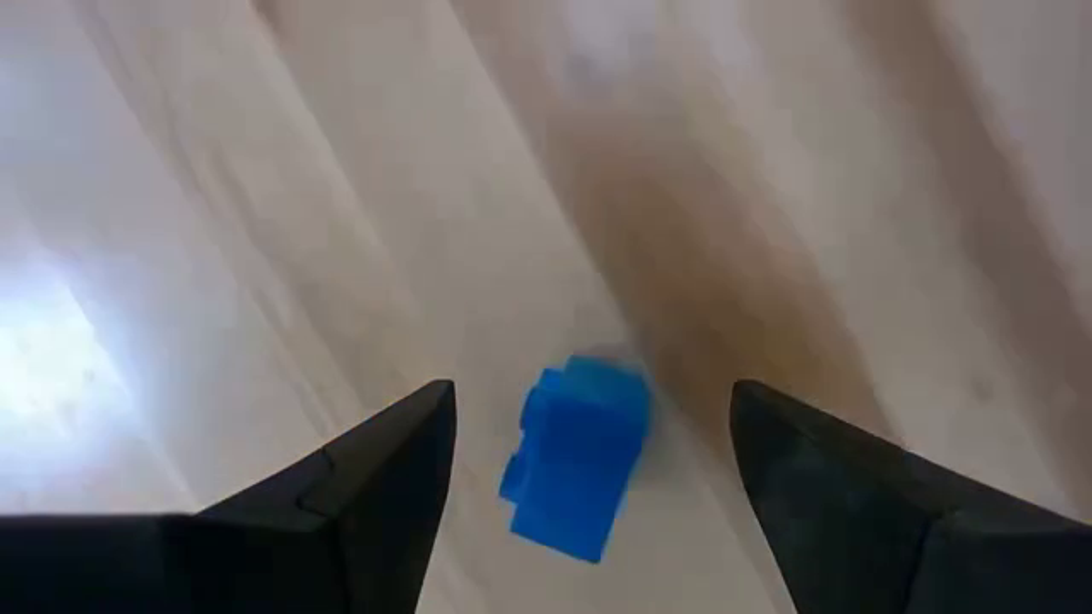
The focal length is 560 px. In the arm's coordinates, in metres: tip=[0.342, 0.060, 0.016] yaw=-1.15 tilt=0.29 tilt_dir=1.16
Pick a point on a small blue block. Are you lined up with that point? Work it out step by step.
Small blue block: at (580, 456)
Where the gripper would land: (602, 403)
Gap right in the picture ≈ -0.004 m
Gap up in the picture ≈ -0.011 m
Picture right, in the arm's axes = (cos(yaw), sin(yaw)) = (cos(-1.15), sin(-1.15)) = (0.408, -0.913)
Picture up, in the arm's axes = (-sin(yaw), cos(yaw)) = (0.913, 0.408)
Move = gap right × picture right + gap up × picture up = -0.004 × (0.408, -0.913) + (-0.011) × (0.913, 0.408) = (-0.012, -0.001) m
Goal = tip + move = (0.342, 0.060) + (-0.012, -0.001) = (0.330, 0.059) m
Length of the move = √((-0.012)² + (-0.001)²) = 0.012 m
Lined up (within 0.02 m)? 0.012 < 0.02, so yes
